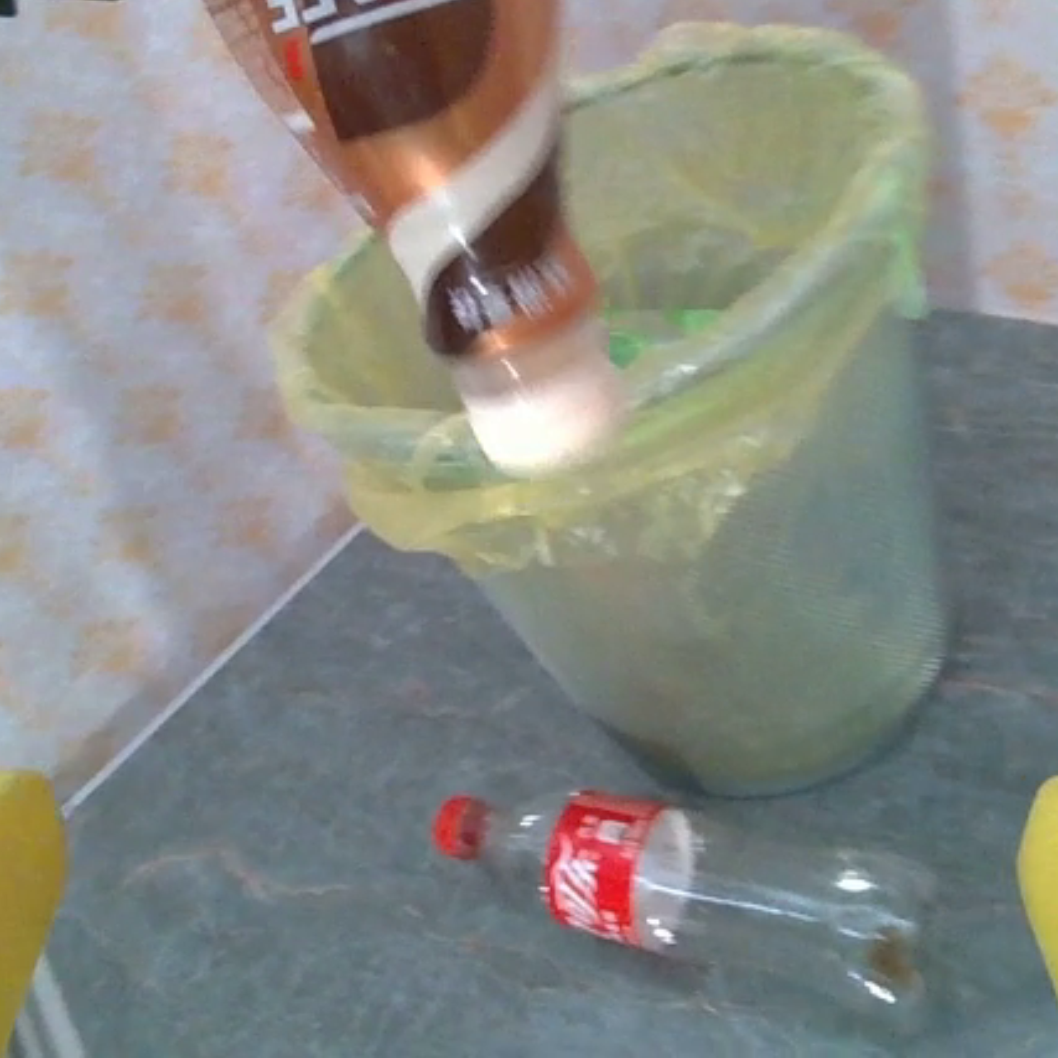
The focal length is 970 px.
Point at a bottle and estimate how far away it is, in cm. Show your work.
Position in the image: (642, 873)
Opposite edges: (449, 800), (918, 951)
Size in the image = √((918 - 449)² + (951 - 800)²) = 493 px
Actual size ≈ 23.1 cm
Distance = focal length · actual size / size in the image = 970 · 23.1 / 493 = 45.5 cm
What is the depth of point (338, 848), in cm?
56.6
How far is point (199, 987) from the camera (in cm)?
53.7
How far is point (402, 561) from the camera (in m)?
0.73
